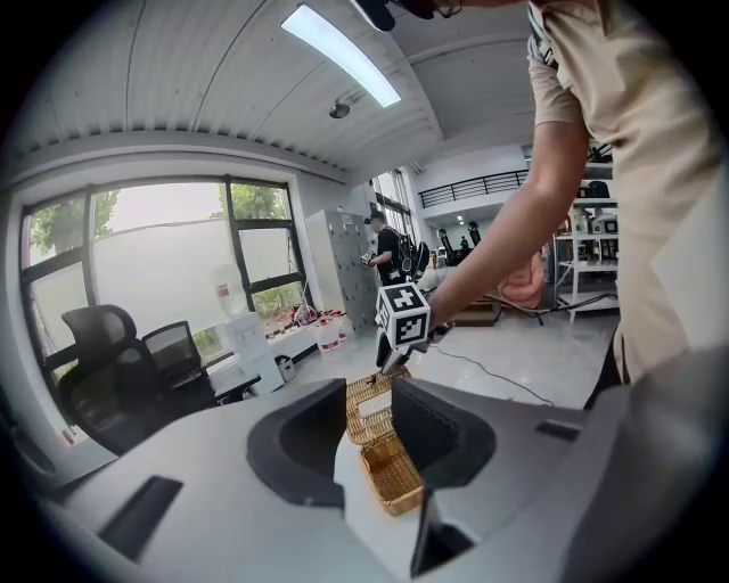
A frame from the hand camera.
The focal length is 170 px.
**Tell me how far into the scene the spot at (373, 174) sits, measured from the camera. I need it in meters. Just the number.**
2.75

**In terms of distance to the camera, which is greater: the spot at (391, 174) or the spot at (317, 199)?**
spot at (391, 174)

**Between the spot at (373, 174) and the spot at (245, 319), what's the distance (meters)? Just the number.**
3.03

**From the camera, how far is the spot at (383, 136) (meters)? Just the number.**
2.02

